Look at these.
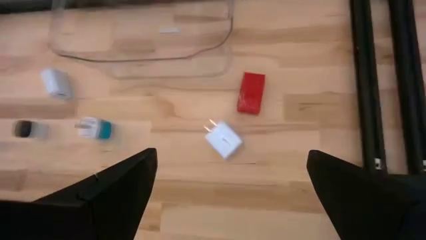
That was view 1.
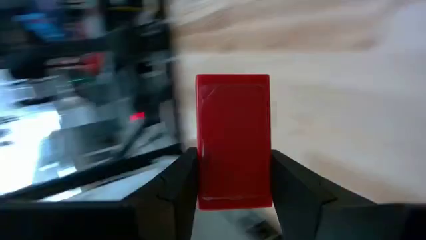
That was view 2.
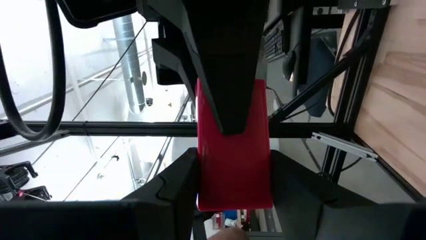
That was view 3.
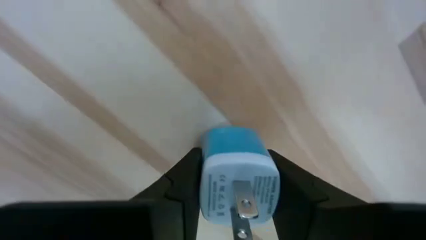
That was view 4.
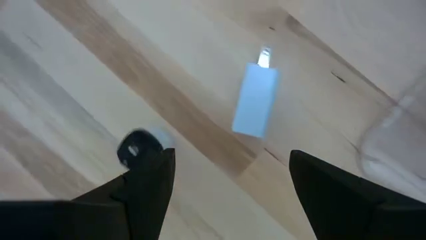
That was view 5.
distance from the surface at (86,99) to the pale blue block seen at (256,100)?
15.9 cm
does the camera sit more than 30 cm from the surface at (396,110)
no
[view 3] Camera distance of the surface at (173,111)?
468.0 cm
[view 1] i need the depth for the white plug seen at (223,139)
32.6 cm
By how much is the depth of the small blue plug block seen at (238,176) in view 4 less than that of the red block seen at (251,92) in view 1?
26.2 cm
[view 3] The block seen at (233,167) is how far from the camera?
10.1 cm
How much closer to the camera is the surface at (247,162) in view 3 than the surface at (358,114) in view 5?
7.0 cm
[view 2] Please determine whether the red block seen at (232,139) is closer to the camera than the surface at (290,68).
yes
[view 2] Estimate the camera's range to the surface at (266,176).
9.8 cm
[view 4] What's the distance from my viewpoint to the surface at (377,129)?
13.2 cm
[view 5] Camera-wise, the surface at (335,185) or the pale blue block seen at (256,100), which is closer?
the surface at (335,185)
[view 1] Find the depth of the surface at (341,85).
33.3 cm
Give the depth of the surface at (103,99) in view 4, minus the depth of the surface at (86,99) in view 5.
-10.6 cm
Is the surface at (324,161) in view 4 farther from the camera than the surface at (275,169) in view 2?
yes
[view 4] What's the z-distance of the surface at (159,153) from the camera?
11.2 cm
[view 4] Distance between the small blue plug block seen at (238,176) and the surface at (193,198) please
1.7 cm
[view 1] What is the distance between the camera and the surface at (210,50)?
38.3 cm
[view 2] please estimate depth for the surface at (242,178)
9.9 cm
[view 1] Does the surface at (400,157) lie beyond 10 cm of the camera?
yes
